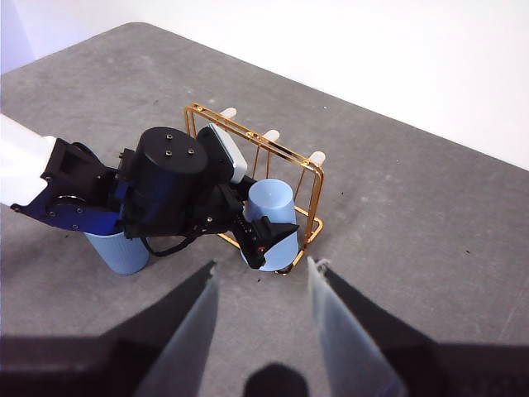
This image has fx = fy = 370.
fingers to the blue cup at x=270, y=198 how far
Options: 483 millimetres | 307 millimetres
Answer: 307 millimetres
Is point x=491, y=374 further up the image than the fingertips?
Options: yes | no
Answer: no
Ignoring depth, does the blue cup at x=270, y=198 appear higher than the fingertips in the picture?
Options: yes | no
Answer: yes
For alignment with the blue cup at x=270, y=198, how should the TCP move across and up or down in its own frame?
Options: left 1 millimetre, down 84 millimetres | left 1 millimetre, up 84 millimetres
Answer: left 1 millimetre, down 84 millimetres
